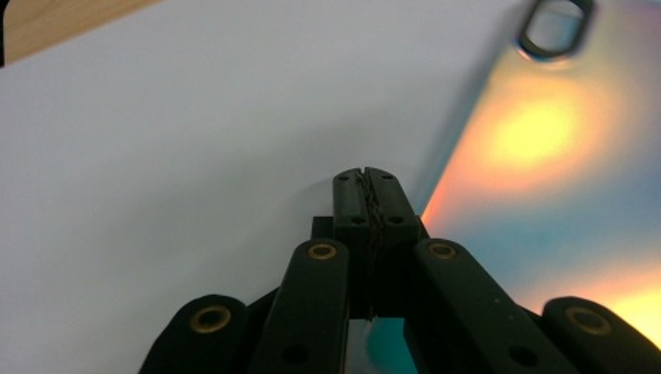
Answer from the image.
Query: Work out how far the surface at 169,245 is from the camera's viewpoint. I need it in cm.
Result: 11.5 centimetres
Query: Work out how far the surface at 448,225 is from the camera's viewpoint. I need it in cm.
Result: 10.4 centimetres
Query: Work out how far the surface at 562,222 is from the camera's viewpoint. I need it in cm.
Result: 10.0 centimetres
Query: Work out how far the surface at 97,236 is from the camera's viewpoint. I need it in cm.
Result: 12.0 centimetres
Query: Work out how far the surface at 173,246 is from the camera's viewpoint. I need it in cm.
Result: 11.4 centimetres
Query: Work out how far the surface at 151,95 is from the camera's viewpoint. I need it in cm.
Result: 13.8 centimetres
